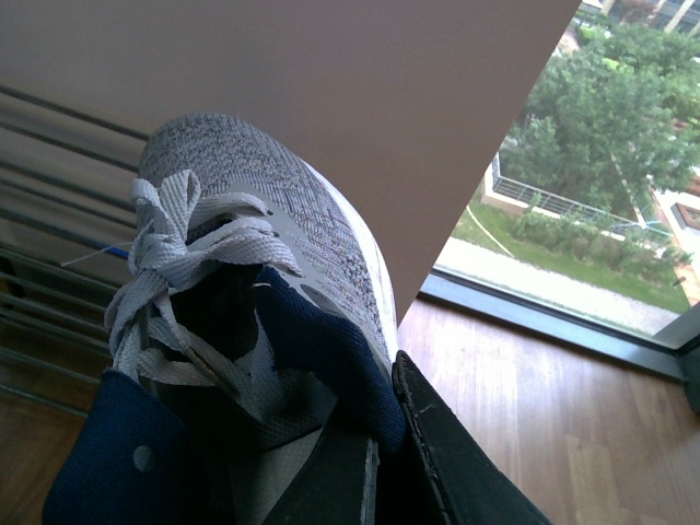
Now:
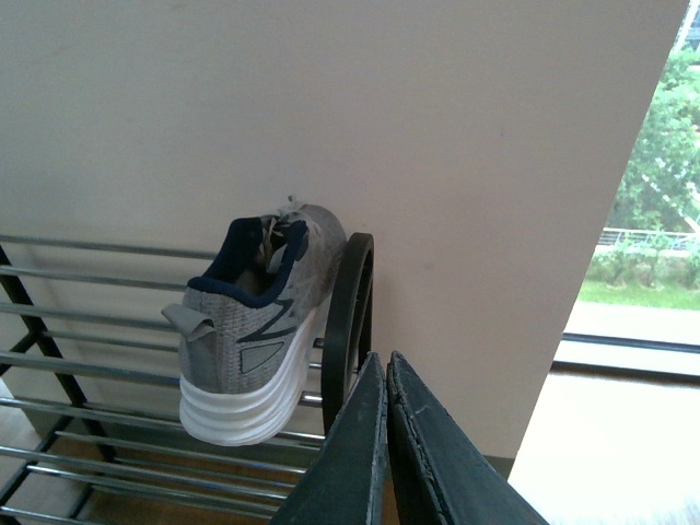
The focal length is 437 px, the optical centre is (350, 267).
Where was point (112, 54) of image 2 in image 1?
out of view
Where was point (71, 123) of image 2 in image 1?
out of view
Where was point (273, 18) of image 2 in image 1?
out of view
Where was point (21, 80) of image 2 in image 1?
out of view
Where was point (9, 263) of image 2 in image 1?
out of view
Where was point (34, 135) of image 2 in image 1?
out of view
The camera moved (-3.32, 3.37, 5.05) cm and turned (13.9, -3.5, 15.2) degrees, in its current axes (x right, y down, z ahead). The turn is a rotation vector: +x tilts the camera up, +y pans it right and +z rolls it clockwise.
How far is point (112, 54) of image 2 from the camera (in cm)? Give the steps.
In image 1: out of view, so can't triangulate
Depth ~ 40.9 cm
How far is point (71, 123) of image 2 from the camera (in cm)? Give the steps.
In image 1: out of view, so can't triangulate
Depth ~ 45.3 cm
